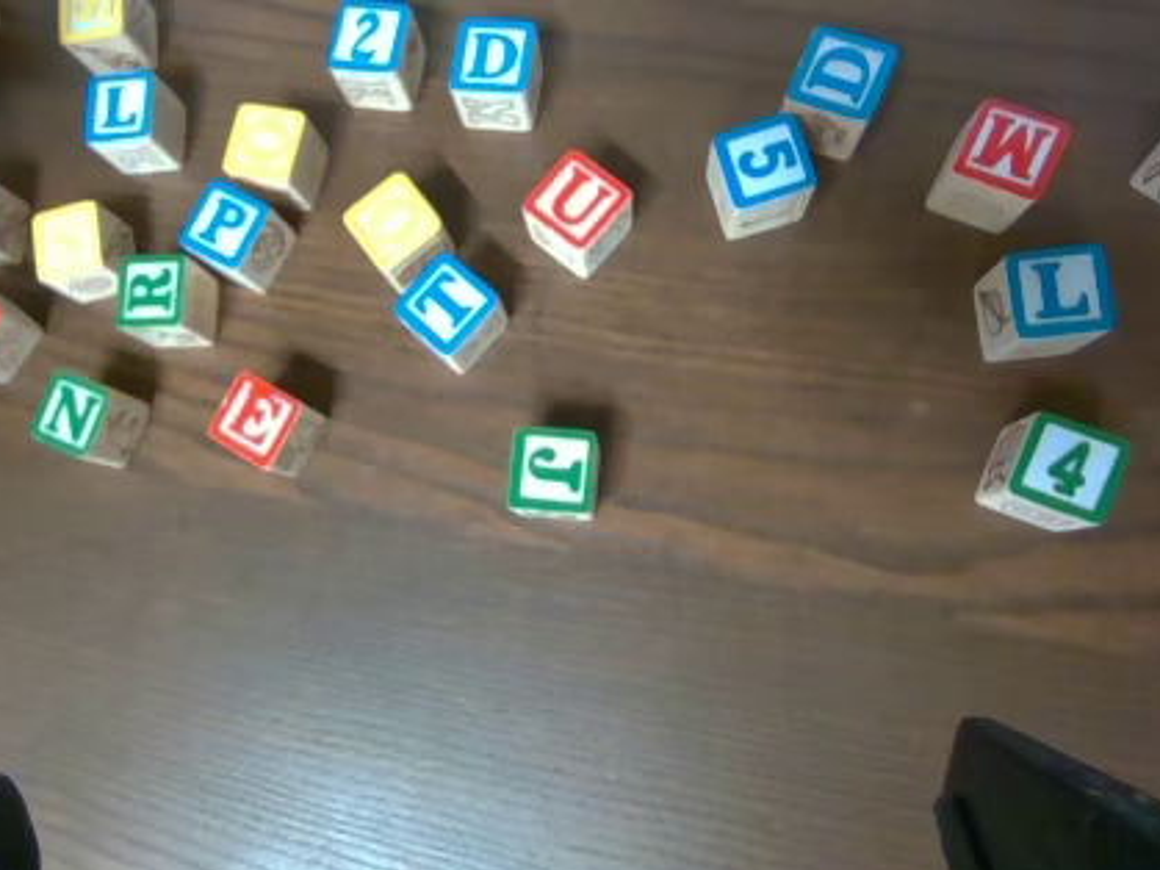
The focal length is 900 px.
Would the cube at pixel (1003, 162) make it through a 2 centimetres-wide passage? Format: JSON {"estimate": false}
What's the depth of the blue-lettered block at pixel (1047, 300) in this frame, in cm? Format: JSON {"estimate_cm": 29.6}
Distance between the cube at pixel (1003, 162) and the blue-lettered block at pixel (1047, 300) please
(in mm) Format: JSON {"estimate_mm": 50}
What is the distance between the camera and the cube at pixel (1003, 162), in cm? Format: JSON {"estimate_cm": 30.3}
